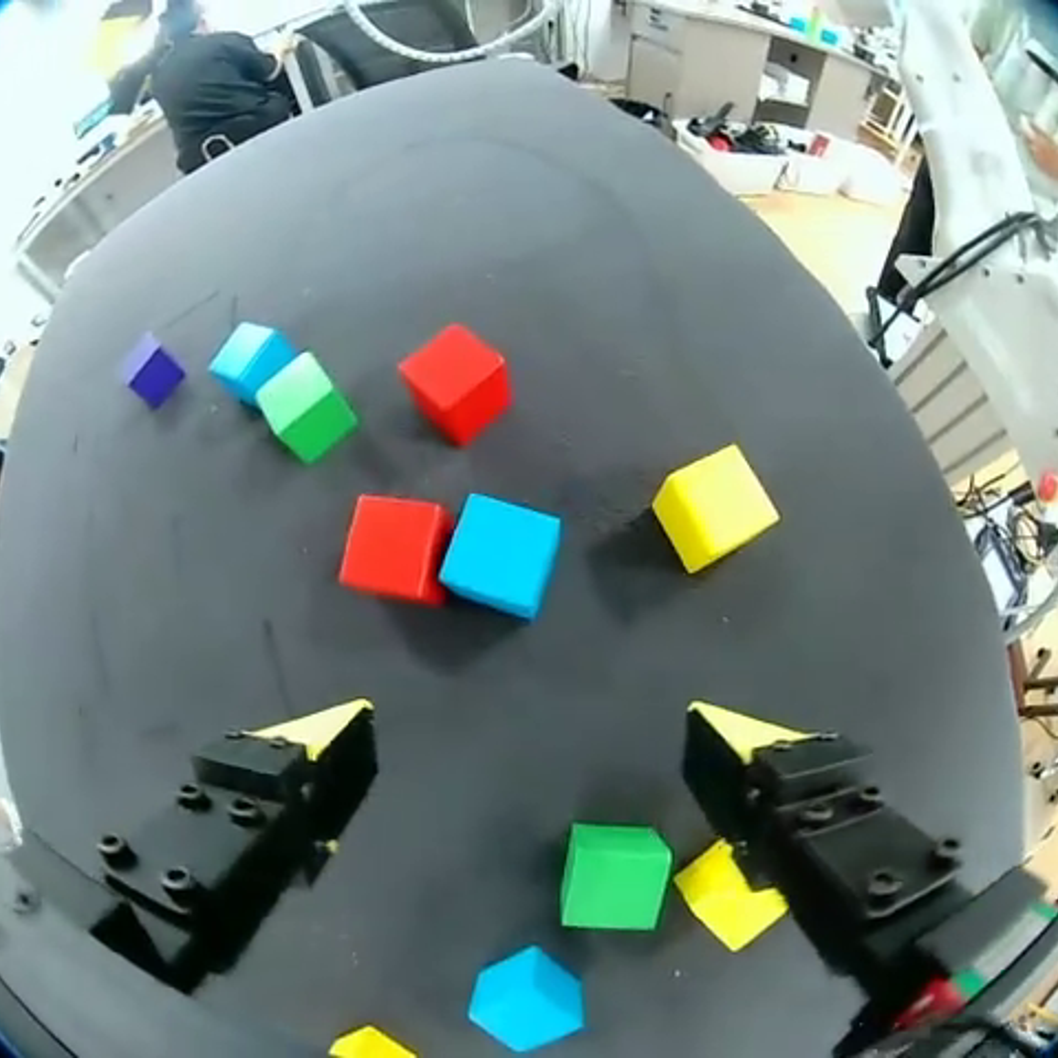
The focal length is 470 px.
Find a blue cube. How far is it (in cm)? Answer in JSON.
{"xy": [499, 554], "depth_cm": 14.3}
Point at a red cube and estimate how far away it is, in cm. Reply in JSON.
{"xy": [395, 549], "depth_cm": 14.5}
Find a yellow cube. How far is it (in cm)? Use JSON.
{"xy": [713, 503], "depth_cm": 14.1}
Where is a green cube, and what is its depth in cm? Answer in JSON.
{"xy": [618, 873], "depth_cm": 11.3}
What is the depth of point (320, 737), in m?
0.086
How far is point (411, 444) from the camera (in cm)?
18.8
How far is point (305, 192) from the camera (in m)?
0.263
